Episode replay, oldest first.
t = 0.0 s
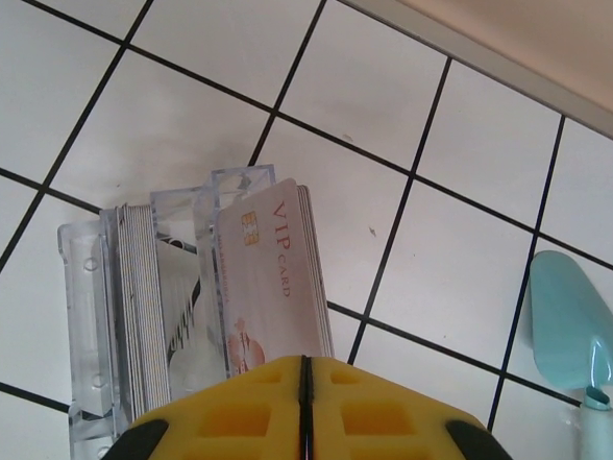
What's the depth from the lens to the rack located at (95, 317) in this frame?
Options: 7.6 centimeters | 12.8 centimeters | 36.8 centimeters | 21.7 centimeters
21.7 centimeters
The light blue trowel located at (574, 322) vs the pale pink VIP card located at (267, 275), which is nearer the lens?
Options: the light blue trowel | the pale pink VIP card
the pale pink VIP card
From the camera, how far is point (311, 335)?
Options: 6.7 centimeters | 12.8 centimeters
12.8 centimeters
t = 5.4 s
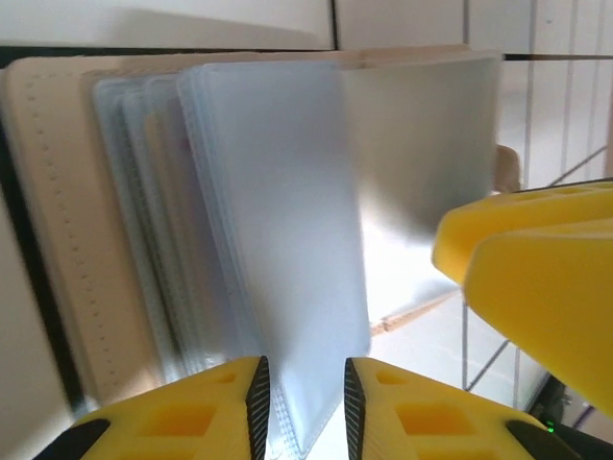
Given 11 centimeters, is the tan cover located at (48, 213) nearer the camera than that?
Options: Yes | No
Yes
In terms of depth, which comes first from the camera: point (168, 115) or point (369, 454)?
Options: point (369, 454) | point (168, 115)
point (369, 454)
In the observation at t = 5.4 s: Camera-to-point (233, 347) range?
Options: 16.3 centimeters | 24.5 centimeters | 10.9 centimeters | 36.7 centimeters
10.9 centimeters
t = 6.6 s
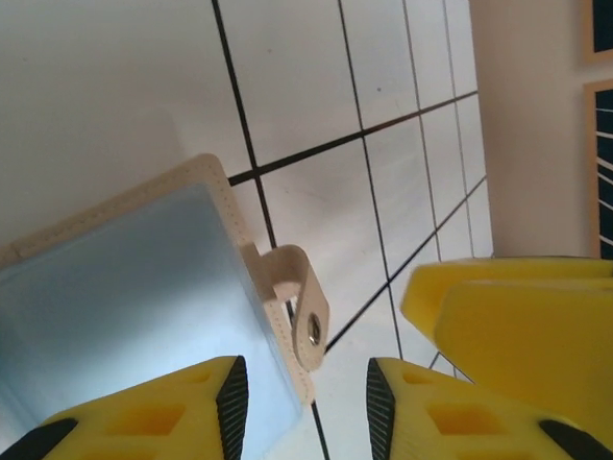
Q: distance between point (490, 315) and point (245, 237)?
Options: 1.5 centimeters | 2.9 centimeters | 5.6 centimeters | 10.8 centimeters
10.8 centimeters
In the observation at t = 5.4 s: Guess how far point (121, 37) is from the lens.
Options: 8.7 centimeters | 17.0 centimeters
8.7 centimeters
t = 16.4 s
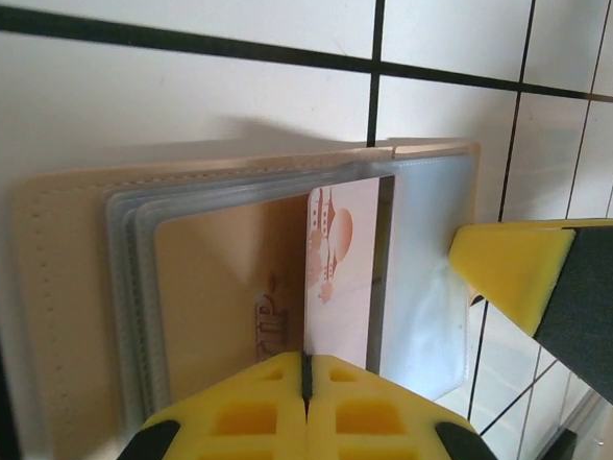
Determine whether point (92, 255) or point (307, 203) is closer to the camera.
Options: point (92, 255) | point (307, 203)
point (92, 255)
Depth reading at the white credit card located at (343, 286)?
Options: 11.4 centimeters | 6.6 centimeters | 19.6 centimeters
11.4 centimeters
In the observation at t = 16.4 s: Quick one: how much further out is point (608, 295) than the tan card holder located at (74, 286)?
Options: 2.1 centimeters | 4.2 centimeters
4.2 centimeters
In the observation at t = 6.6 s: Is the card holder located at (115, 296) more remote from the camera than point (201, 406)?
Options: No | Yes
Yes
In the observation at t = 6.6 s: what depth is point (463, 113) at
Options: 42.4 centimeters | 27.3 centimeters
42.4 centimeters
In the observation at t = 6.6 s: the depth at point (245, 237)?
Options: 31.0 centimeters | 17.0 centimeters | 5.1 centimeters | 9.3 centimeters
17.0 centimeters
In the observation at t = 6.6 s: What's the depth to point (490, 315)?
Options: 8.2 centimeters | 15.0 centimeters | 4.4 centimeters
8.2 centimeters
